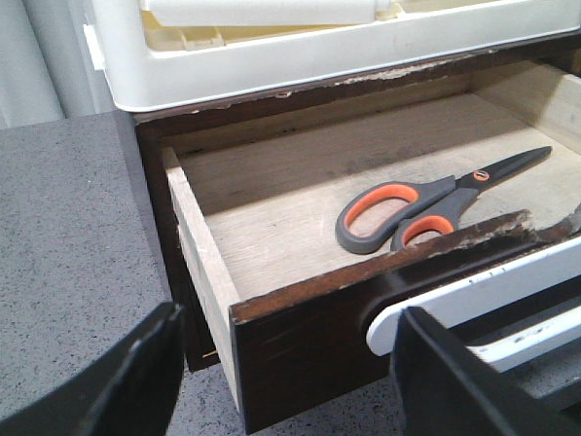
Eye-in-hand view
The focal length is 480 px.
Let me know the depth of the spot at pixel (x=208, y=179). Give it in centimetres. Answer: about 34.3 centimetres
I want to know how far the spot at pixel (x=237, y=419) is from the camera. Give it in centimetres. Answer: about 33.8 centimetres
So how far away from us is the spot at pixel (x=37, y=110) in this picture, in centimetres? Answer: about 69.9 centimetres
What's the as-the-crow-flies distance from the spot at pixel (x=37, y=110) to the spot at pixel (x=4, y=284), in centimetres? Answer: about 35.0 centimetres
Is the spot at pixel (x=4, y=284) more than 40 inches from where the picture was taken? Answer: no
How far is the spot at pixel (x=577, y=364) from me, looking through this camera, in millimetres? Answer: about 367 millimetres
